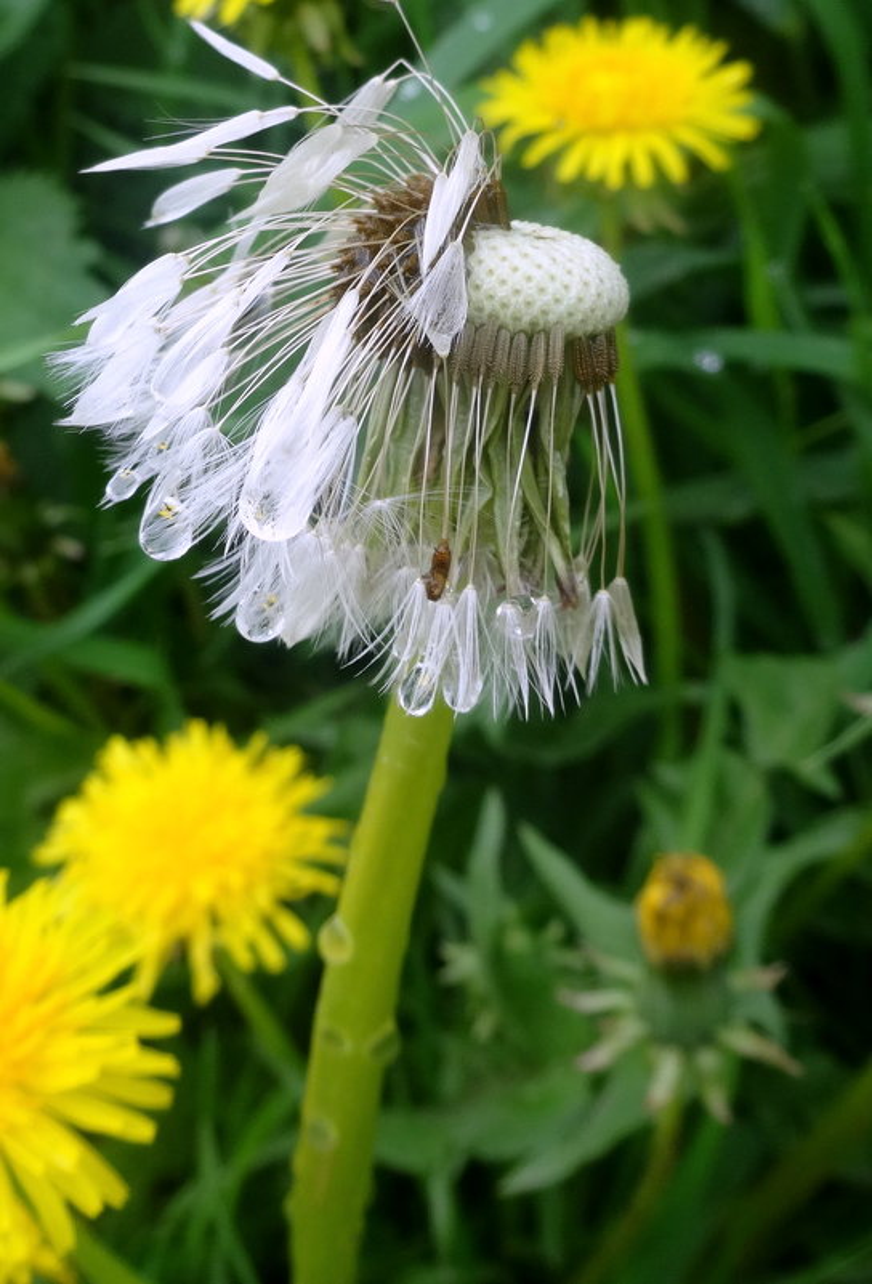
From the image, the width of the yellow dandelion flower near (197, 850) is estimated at 3.4 cm.
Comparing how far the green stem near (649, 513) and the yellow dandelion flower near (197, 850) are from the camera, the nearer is the yellow dandelion flower.
